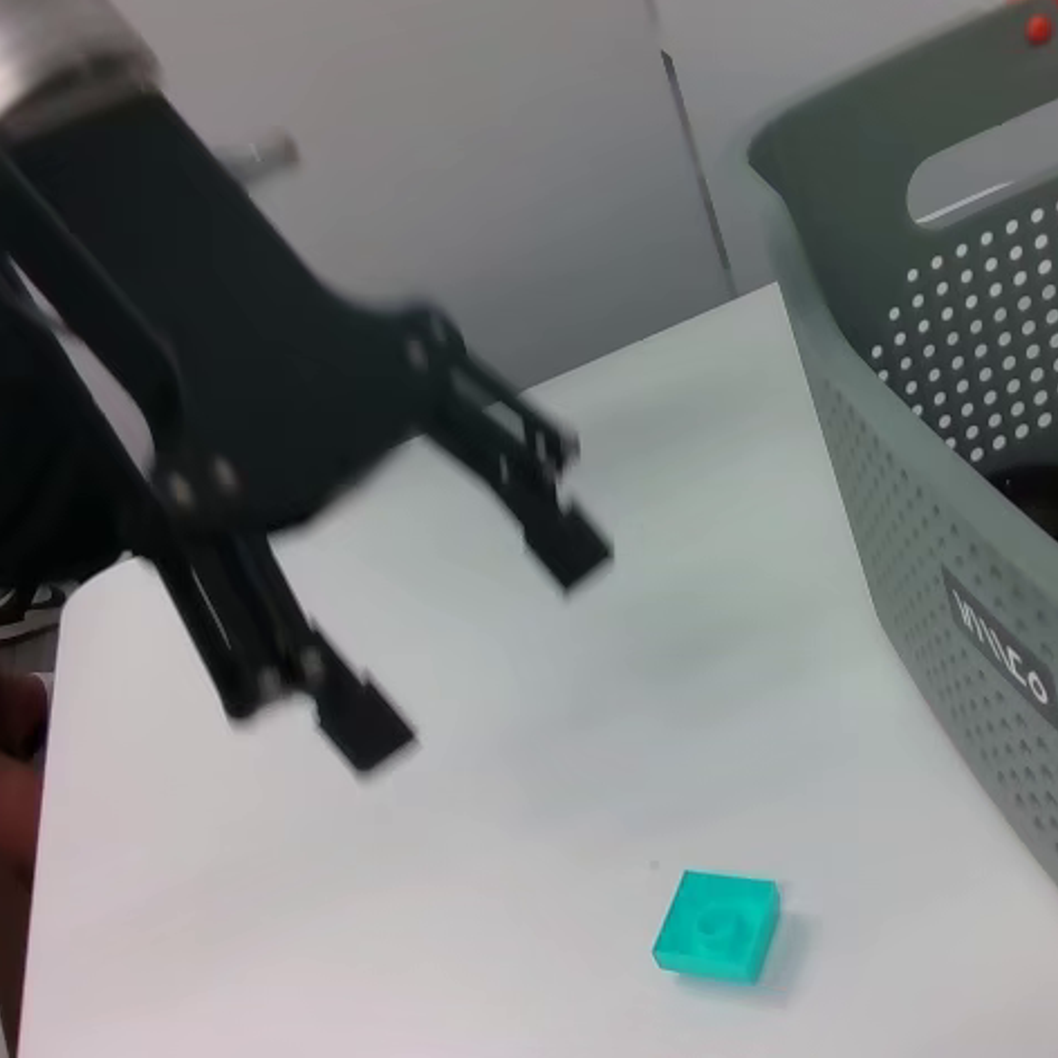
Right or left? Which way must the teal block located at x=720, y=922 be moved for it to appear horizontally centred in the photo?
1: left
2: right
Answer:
1
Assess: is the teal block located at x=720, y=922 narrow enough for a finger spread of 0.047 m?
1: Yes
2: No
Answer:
1
